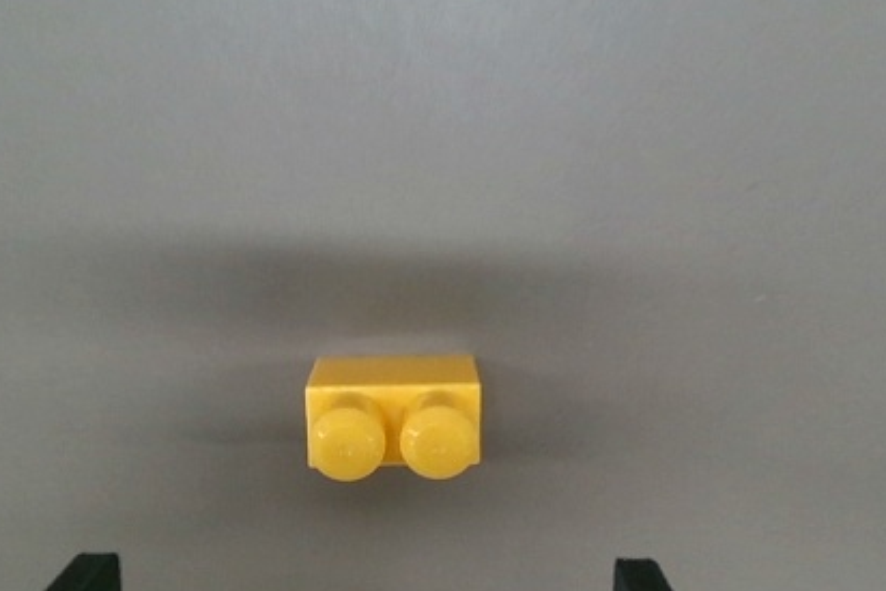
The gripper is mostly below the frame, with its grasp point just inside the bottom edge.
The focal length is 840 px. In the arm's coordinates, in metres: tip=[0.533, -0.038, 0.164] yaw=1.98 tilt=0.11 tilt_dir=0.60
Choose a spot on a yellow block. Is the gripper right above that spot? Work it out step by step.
Yellow block: pixel (394, 413)
Where the gripper would land: (388, 333)
Offset right in the image ≈ 0.002 m
Offset up in the image ≈ -0.020 m
Image right, in the arm's axes = (cos(yaw), sin(yaw)) = (cos(1.98), sin(1.98)) = (-0.398, 0.917)
Image up, in the arm's axes = (-sin(yaw), cos(yaw)) = (-0.917, -0.398)
Move = offset right · image right + offset up · image up = 0.002 · (-0.398, 0.917) + (-0.020) · (-0.917, -0.398) = (0.018, 0.010) m
Target = tip + move = (0.533, -0.038) + (0.018, 0.010) = (0.551, -0.028) m
Distance to move = √(0.018² + 0.010²) = 0.021 m
Lined up (within 0.02 m)? 0.021 ≥ 0.02, so no
